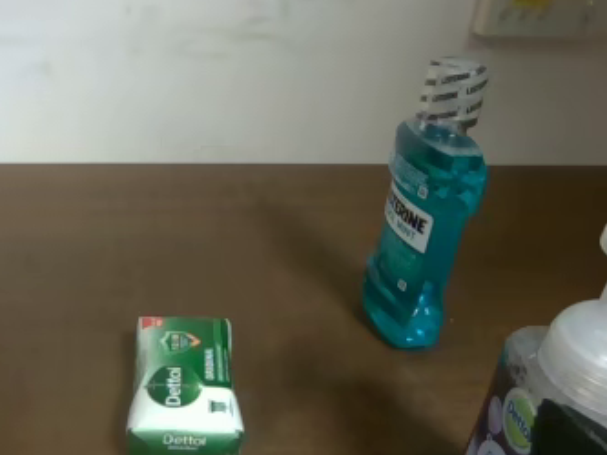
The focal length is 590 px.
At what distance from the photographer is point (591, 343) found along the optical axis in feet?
0.72

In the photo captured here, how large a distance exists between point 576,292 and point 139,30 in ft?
1.43

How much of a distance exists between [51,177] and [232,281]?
245 millimetres

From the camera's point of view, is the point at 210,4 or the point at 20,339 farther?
the point at 210,4

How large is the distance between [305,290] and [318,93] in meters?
0.26

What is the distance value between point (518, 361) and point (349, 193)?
37.1cm

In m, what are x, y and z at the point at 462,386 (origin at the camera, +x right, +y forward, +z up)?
(0.092, 0.374, -0.095)

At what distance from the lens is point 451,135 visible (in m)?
0.35

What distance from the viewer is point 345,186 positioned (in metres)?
0.62

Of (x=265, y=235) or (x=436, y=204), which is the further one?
(x=265, y=235)

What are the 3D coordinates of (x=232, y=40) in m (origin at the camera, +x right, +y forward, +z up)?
(-0.070, 0.572, 0.182)

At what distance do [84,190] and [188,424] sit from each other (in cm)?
33.1

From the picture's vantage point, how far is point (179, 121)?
597mm

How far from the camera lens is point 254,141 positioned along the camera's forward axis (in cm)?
63.0

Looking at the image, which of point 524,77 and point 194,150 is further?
point 524,77

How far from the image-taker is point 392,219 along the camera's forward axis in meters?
0.39

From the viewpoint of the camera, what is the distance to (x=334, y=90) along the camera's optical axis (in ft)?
2.05

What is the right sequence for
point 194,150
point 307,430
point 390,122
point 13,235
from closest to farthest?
point 307,430 → point 13,235 → point 194,150 → point 390,122

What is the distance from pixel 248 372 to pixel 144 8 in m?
0.36

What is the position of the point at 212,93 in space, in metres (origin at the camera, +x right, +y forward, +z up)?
(-0.093, 0.593, 0.136)

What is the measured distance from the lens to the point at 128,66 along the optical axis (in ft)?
1.83

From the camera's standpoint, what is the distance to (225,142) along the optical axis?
623mm

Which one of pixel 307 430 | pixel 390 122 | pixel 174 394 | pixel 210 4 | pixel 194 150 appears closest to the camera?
pixel 174 394
